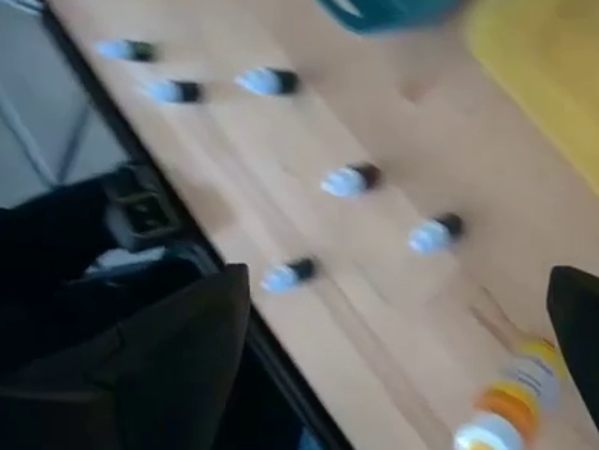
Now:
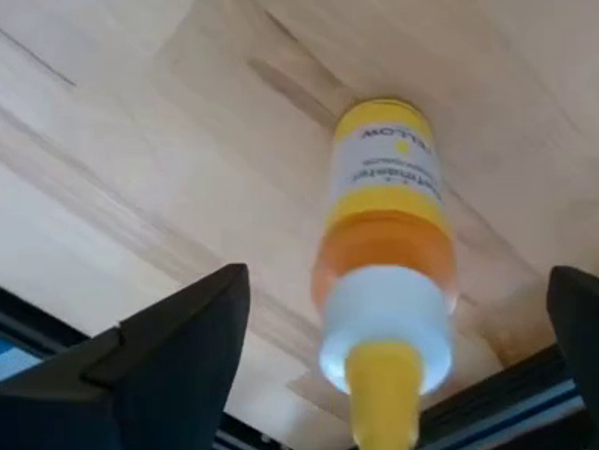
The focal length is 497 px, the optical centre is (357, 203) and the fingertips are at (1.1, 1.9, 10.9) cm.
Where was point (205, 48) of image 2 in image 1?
[449, 298]
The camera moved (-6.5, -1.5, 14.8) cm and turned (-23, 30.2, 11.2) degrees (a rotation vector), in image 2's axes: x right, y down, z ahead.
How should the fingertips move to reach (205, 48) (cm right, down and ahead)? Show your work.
In image 1: (449, 298)
Lens distortion: small
Without the rotation = (449, 298) rotated by (23, -30.2, -11.2) degrees = (173, 99)
Shift in y = 99 - 48 = 51 px
Pixels from centre = 99 - 203 = -104 px
Depth = (focal length * move down - pixels from centre * move ahead) / shift = (497 * (-1.5) - (-104) * 14.8) / 51 = (-745.5 - (-1539.2)) / 51 = 793.7 / 51 = 15.6 cm
Right of the camera = (x - centre x) * depth / focal length = (205 - 357) * 15.6 / 497 = -4.8 cm
Down from the camera = (y - centre y) * depth / focal length = (48 - 203) * 15.6 / 497 = -4.9 cm
Offset = (right, down, depth) - fingertips = (-4.8, -4.9, 15.6) - (1.1, 1.9, 10.9) = (-5.9, -6.8, 4.7) cm
Would the fingertips close on that exact spot? no
